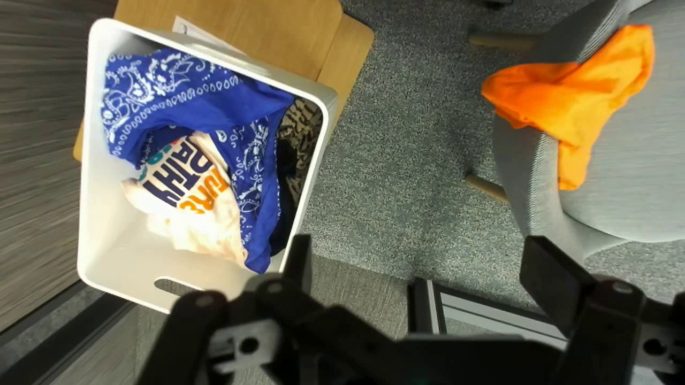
The distance between the lens and pixel (343, 141) is 1.25 m.
The camera sees pixel (568, 142) at a depth of 0.42 m.
The camera is separated from pixel (660, 354) by 0.11 m.
Between pixel (568, 142) and pixel (401, 268), the distance is 0.99 m.
Pixel (401, 268) lies at roughly 1.36 m from the camera.
Between pixel (373, 136) and pixel (343, 141), the distance is 0.10 m.
